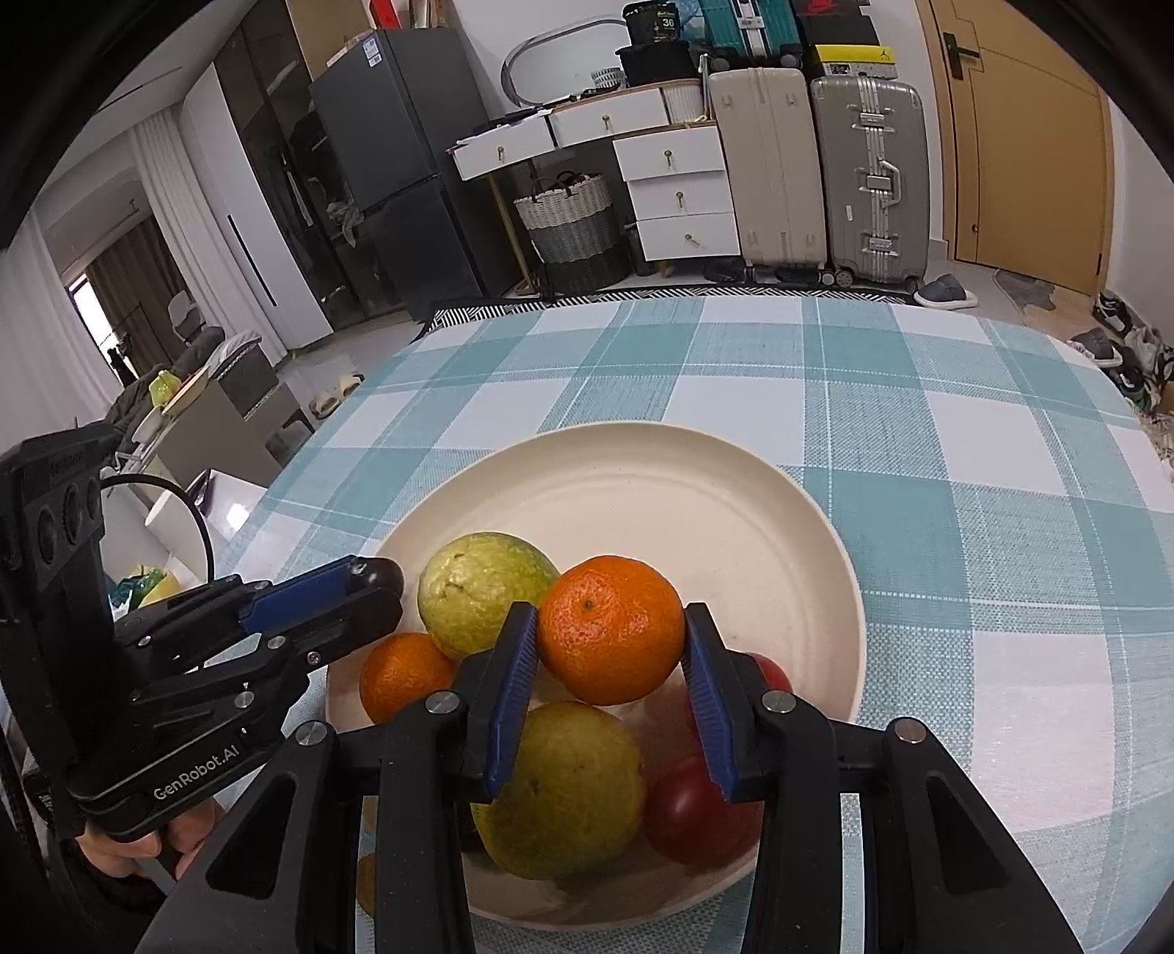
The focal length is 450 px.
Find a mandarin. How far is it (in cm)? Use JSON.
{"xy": [610, 641], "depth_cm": 10.2}
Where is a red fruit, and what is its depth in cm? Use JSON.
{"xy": [697, 806], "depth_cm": 8.8}
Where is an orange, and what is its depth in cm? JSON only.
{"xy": [403, 674], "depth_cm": 12.9}
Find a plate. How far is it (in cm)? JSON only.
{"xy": [770, 514], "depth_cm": 15.9}
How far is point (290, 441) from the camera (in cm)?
139.3
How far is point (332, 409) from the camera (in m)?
1.56
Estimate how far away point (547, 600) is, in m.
0.12
